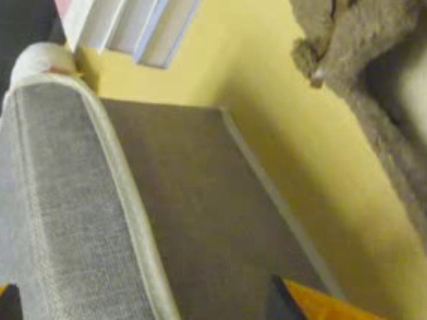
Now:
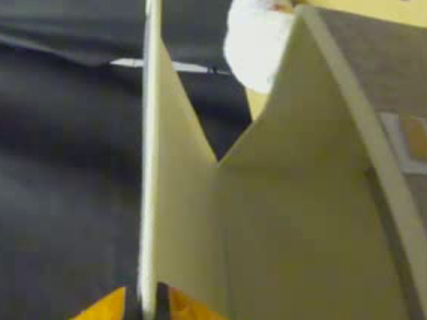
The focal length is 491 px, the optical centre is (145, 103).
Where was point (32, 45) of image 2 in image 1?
out of view
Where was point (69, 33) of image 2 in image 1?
out of view
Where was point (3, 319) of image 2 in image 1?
out of view
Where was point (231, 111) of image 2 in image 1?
hidden
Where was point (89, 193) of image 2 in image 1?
out of view
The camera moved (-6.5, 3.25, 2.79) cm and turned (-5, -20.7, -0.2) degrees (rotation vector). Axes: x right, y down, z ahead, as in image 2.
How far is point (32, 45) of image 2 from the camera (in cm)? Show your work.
Same point in image 1: out of view, so can't triangulate
Depth ≈ 98.8 cm
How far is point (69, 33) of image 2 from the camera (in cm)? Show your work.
Same point in image 1: out of view, so can't triangulate
Depth ≈ 102.1 cm
